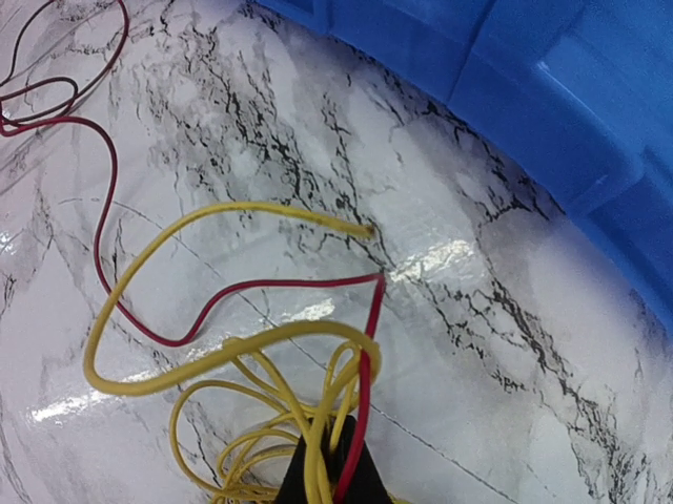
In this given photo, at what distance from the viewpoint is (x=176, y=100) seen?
0.395 feet

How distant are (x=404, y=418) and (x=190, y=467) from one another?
2.86 inches

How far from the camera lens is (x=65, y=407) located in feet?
0.354

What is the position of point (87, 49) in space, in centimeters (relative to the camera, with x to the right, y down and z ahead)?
(-11.8, -9.8, 13.2)

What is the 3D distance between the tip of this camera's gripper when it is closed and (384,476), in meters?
0.024

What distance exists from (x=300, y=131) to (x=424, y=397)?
9.1 centimetres

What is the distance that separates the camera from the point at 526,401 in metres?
0.095

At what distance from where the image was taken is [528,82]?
0.182ft

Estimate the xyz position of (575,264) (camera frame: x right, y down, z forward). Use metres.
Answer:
(0.080, 0.005, 0.099)

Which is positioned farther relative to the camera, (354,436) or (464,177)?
(464,177)

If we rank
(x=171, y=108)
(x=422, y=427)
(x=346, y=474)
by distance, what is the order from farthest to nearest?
(x=171, y=108) > (x=422, y=427) > (x=346, y=474)

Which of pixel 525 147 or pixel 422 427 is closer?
pixel 525 147

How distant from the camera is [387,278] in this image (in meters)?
0.104

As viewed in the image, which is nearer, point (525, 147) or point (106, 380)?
point (525, 147)

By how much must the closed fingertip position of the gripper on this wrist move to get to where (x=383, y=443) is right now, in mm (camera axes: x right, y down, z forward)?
(16, 6, 4)

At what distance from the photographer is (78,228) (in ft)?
0.385

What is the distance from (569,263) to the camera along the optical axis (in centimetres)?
9.9

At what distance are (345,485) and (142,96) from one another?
0.146 metres

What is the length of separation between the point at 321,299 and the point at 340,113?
0.196 ft

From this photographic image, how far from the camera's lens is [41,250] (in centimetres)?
11.8

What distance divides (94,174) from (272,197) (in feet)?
0.250

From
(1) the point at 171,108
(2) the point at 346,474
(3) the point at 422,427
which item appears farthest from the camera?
(1) the point at 171,108

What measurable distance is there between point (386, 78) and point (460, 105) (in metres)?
0.043

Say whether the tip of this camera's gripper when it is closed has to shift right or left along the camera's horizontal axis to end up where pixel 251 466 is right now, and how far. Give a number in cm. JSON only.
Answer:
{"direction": "left", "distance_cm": 2.5}

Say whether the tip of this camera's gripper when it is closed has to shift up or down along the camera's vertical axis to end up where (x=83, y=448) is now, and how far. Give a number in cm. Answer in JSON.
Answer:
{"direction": "down", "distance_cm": 2.7}

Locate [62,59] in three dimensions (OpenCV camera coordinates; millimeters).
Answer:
(-136, -98, 134)

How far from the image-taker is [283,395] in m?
0.095
